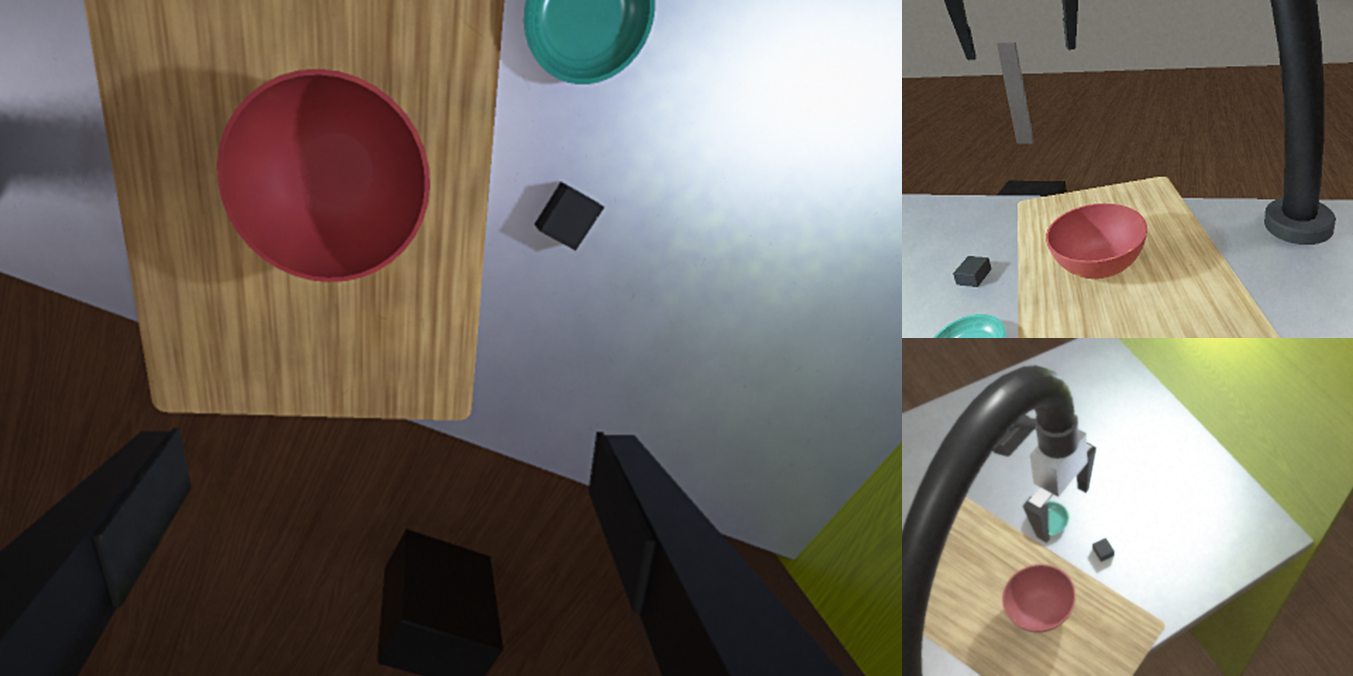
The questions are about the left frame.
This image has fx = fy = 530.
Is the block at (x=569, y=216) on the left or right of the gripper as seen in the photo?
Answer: right
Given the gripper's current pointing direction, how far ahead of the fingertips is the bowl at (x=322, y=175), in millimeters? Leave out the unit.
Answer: 261
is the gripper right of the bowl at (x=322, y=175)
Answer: yes
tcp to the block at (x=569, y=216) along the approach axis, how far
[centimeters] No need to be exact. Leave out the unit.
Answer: 25
